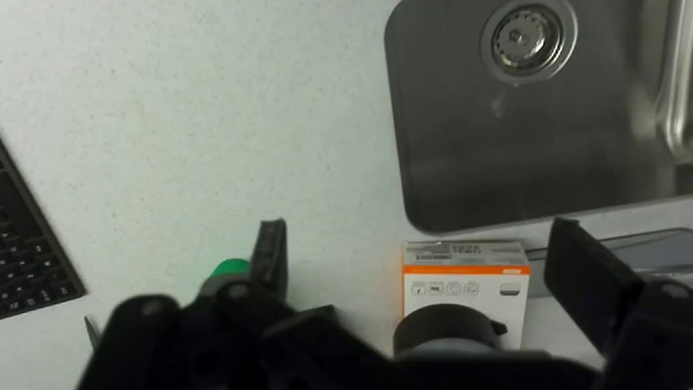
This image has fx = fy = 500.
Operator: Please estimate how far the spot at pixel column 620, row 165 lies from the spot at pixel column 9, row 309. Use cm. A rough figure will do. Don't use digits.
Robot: sixty-nine centimetres
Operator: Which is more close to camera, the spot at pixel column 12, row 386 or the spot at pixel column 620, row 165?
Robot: the spot at pixel column 620, row 165
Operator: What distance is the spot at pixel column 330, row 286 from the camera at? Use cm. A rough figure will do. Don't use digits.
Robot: fifty-eight centimetres
